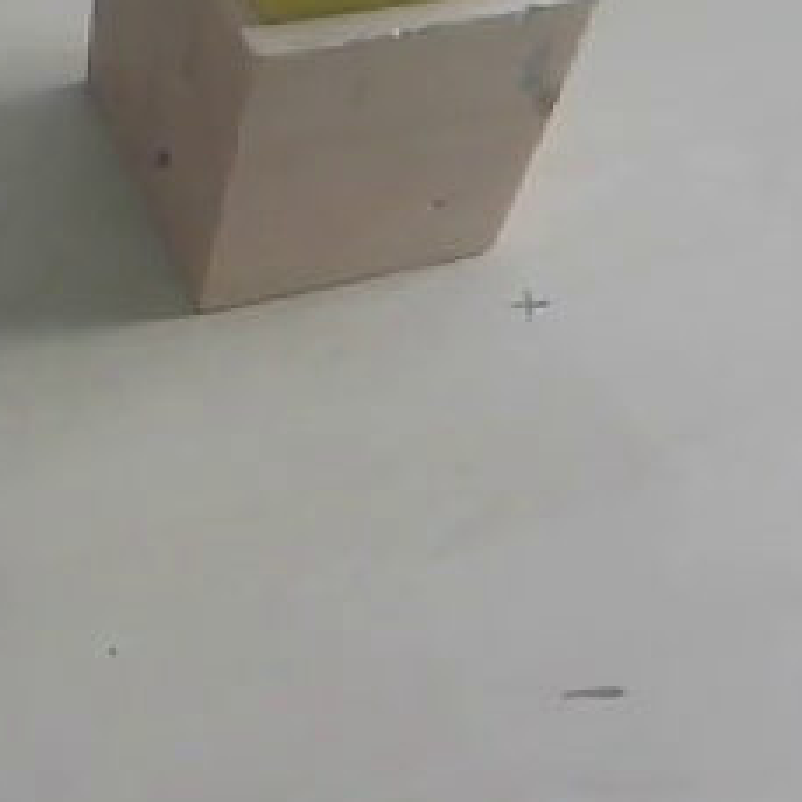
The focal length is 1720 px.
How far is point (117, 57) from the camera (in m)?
0.403
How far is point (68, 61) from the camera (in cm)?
43.3
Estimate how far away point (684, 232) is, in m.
0.436
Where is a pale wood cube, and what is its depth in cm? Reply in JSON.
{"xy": [334, 148], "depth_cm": 36.6}
